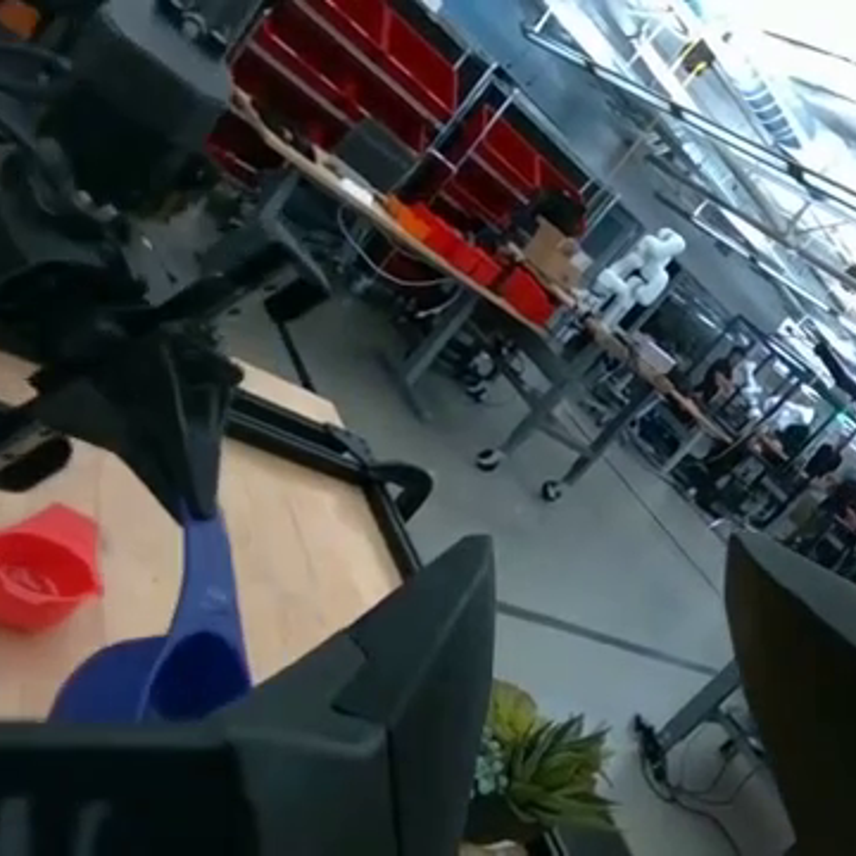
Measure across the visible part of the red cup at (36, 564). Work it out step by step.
Physical size ≈ 6.2 cm
Endpoints: (17, 524), (63, 620)
Size in pixels = √((63 − 17)² + (620 − 524)²) = 106 px
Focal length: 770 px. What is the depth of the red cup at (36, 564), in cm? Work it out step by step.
Distance from the camera = focal length × physical size / size in pixels = 770 × 6.2 / 106 = 45.0 cm
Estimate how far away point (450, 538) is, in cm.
304.8
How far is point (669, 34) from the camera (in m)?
5.128
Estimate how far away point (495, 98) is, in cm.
473.9
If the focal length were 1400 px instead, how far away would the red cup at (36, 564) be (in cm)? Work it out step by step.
Distance from the camera = focal length × physical size / size in pixels = 1400 × 6.2 / 106 = 81.9 cm
